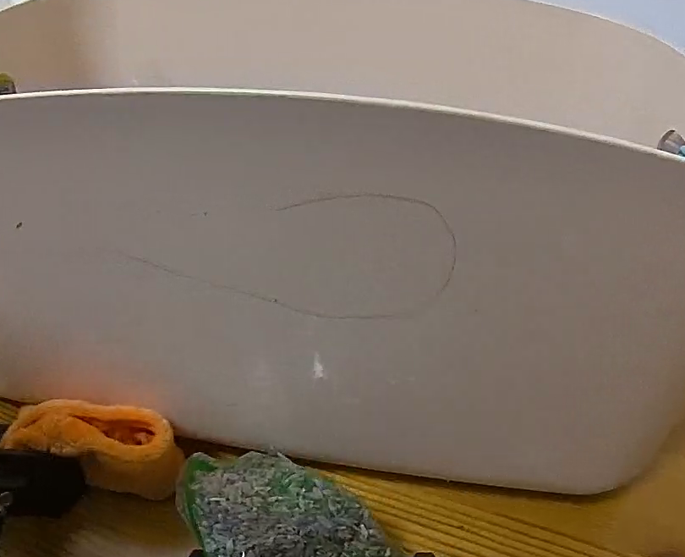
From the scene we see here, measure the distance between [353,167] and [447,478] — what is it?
101 mm

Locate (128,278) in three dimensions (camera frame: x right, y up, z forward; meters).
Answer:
(-0.050, 0.001, 0.142)

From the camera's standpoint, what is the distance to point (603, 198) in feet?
0.367

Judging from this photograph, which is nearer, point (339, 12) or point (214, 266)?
point (214, 266)

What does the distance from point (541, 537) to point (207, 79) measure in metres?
0.265

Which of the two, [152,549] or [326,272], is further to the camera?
[152,549]

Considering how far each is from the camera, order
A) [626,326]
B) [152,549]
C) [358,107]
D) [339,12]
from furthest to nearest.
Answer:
[339,12] > [152,549] > [626,326] > [358,107]

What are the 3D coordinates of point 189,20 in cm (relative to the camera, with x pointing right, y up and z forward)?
(-7.5, 13.5, 29.8)

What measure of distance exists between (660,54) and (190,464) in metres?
0.244

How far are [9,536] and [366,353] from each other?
118 mm

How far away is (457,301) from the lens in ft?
0.433

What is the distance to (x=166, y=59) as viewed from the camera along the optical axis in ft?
1.015

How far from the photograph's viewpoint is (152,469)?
0.160 metres

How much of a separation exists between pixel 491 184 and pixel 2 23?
250mm

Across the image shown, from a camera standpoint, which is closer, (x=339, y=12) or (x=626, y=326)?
(x=626, y=326)

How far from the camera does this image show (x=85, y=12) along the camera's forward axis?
0.951ft

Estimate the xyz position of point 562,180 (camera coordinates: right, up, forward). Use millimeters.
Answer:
(40, 19, 111)

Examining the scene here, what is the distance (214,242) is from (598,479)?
125mm

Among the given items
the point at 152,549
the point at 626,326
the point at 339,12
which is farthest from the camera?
the point at 339,12

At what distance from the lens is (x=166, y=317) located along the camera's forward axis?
0.148m

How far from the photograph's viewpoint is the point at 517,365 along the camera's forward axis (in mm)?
141

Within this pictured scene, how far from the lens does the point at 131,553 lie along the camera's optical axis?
0.156 m

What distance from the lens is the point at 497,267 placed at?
125mm
